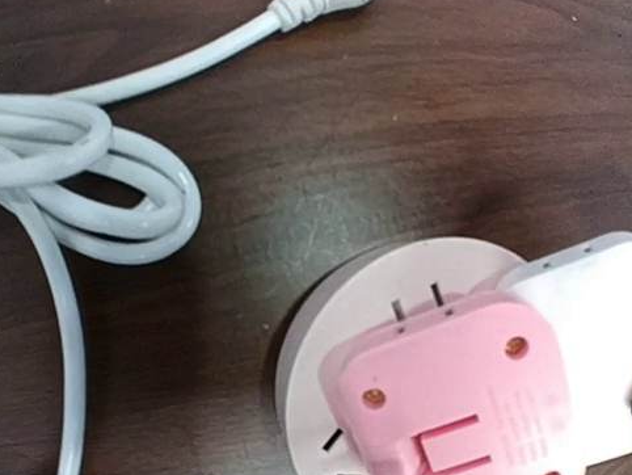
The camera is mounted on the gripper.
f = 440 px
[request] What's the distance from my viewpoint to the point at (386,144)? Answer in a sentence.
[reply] Its depth is about 15.4 cm.
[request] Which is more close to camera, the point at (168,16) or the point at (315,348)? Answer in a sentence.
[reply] The closer one is the point at (315,348).
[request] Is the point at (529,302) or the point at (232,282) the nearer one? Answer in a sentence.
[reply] Pretty sure it's the point at (529,302).
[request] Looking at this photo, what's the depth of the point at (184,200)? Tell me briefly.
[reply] About 12.9 cm.
